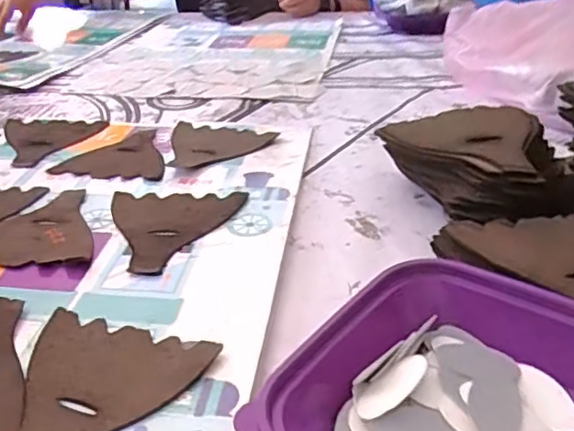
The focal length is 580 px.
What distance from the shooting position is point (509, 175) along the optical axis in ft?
1.495

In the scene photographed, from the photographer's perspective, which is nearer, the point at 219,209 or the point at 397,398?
the point at 397,398

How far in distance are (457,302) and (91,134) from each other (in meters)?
0.491

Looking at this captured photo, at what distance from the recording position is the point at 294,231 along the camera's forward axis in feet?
1.680

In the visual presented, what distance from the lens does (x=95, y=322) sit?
40.8cm

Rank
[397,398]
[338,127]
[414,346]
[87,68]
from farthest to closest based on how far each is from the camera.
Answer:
[87,68]
[338,127]
[414,346]
[397,398]

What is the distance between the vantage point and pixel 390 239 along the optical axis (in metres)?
0.516

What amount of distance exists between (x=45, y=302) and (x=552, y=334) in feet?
1.151

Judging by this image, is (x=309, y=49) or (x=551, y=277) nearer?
(x=551, y=277)

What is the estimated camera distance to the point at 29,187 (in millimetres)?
583

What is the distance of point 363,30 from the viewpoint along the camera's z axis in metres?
1.093

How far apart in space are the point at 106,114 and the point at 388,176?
39.4 centimetres

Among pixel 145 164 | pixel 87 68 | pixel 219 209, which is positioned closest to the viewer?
pixel 219 209

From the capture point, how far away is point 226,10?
3.953 feet

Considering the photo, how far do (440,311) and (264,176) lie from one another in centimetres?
26.2

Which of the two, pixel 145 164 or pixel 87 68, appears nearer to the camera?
pixel 145 164

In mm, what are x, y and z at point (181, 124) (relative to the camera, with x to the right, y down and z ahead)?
(-132, -114, 717)

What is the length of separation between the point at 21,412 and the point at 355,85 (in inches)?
25.83

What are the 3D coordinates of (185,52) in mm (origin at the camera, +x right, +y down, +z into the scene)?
(-178, -285, 1007)

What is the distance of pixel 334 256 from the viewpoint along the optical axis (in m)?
0.490

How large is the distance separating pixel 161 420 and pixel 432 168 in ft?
1.013

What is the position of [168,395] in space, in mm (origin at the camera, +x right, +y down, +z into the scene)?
(-72, 109, 347)

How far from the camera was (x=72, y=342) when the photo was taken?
393mm
